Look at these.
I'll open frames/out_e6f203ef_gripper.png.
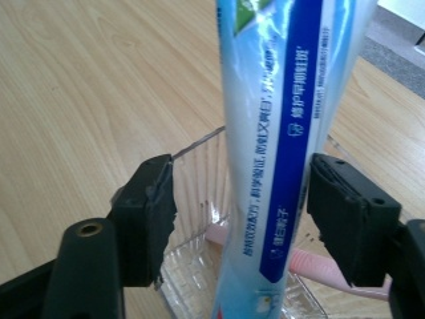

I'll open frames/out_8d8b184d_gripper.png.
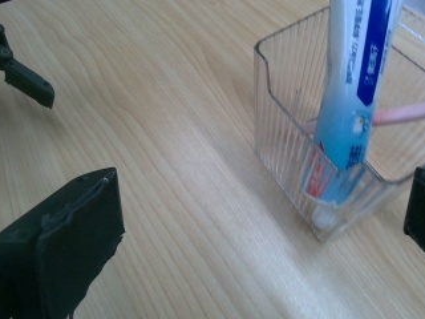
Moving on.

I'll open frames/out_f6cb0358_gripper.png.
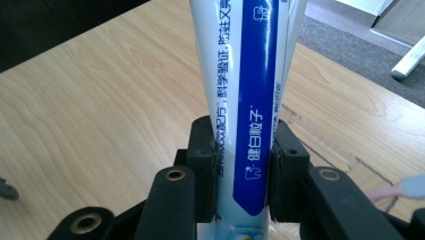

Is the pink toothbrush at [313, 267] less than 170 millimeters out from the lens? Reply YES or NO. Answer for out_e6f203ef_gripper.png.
YES

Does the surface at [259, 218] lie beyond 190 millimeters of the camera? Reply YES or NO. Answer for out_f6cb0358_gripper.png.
NO

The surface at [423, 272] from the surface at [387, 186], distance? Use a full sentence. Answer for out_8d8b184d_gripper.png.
The distance from the surface at [423, 272] to the surface at [387, 186] is 110 millimeters.

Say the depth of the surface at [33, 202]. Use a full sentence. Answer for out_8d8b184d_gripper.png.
The scene depth at the surface at [33, 202] is 243 millimeters.

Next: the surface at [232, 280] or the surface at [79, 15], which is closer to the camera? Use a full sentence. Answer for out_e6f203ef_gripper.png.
Between the surface at [232, 280] and the surface at [79, 15], the one that comes first in depth is the surface at [232, 280].

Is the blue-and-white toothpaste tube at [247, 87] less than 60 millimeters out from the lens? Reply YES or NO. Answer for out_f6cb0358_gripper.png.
NO

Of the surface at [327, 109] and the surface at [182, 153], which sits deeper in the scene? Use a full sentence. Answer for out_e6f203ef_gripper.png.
Between the surface at [327, 109] and the surface at [182, 153], the greater distance from the camera belongs to the surface at [182, 153].

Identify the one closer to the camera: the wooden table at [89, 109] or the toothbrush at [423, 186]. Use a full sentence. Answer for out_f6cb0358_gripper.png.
Looking at the wooden table at [89, 109] and the toothbrush at [423, 186], the camera sits closer to the toothbrush.

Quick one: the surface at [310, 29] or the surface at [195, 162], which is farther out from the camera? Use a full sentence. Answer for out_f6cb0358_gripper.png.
As for the surface at [195, 162] and the surface at [310, 29], the farther away is the surface at [310, 29].

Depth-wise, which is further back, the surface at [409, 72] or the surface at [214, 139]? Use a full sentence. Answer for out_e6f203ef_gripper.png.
Of the pair the surface at [409, 72] and the surface at [214, 139], the one farther out is the surface at [409, 72].

